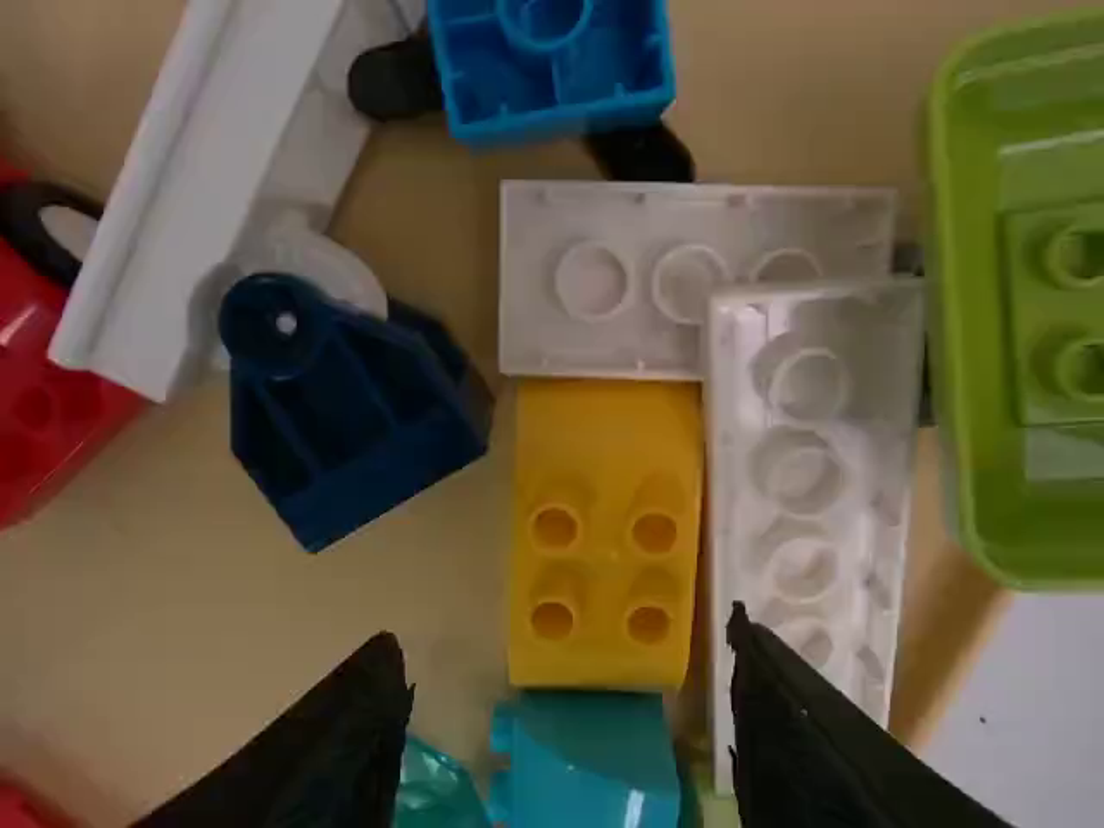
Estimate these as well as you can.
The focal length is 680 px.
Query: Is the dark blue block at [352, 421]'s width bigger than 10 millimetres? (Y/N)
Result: Y
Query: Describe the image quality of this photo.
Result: Dim and slightly soft
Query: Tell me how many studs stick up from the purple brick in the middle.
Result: The middle brick is yellow, with four studs.
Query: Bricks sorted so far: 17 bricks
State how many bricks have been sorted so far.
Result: So far, 17 bricks have been sorted.
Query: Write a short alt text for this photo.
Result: Colourful plastic toy bricks lie on a tan surface, seen between two black gripper fingers.
